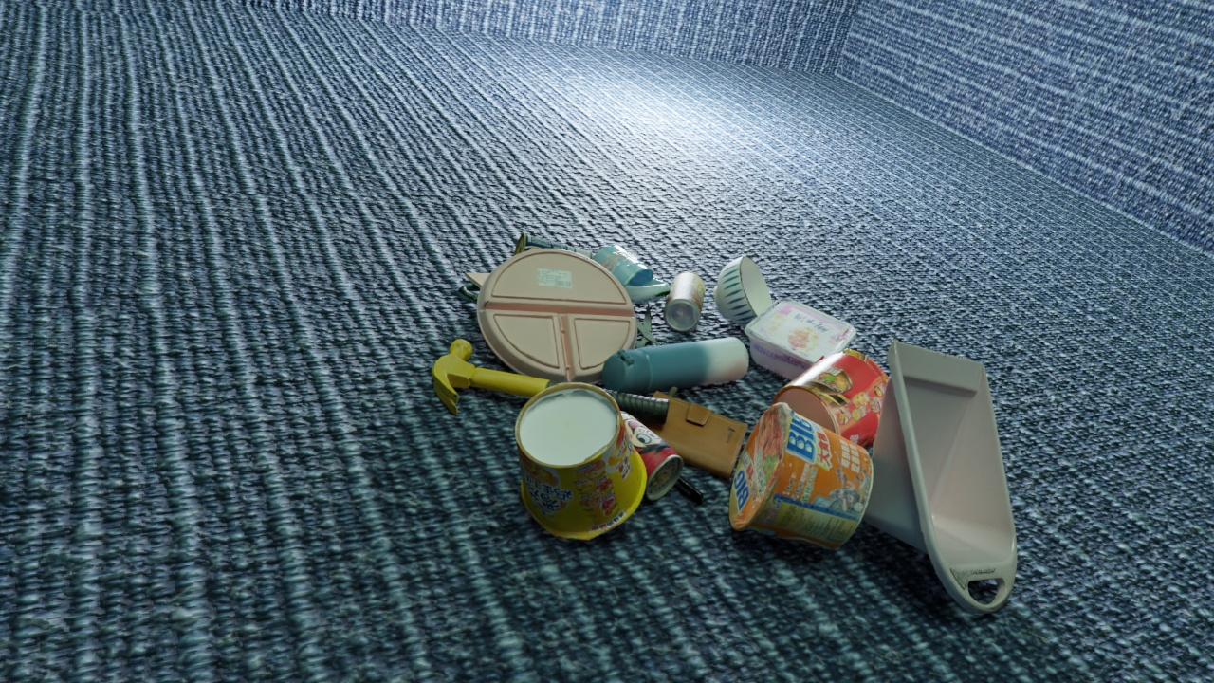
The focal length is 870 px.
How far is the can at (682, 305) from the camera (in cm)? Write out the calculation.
Edge pixels: (690, 271), (678, 331)
Real size parallel to the image plane ≈ 9.7 cm
Size in the image = √((690 − 678)² + (331 − 271)²) = 61 px
Depth = focal length × real size ÷ size in the image = 870 × 9.7 ÷ 61 = 138.3 cm
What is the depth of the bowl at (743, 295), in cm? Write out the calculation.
Edge pixels: (726, 264), (761, 314)
Real size parallel to the image plane ≈ 9.8 cm
Size in the image = √((761 − 726)² + (314 − 264)²) = 61 px
Depth = focal length × real size ÷ size in the image = 870 × 9.8 ÷ 61 = 139.8 cm
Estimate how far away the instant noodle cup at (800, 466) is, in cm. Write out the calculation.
Edge pixels: (735, 465), (869, 495)
Real size parallel to the image plane ≈ 15.3 cm
Size in the image = √((869 − 735)² + (495 − 465)²) = 137 px
Depth = focal length × real size ÷ size in the image = 870 × 15.3 ÷ 137 = 97.2 cm
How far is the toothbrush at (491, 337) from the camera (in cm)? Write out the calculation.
Edge pixels: (485, 307), (495, 356)
Real size parallel to the image plane ≈ 7.1 cm
Size in the image = √((495 − 485)² + (356 − 307)²) = 50 px
Depth = focal length × real size ÷ size in the image = 870 × 7.1 ÷ 50 = 123.5 cm
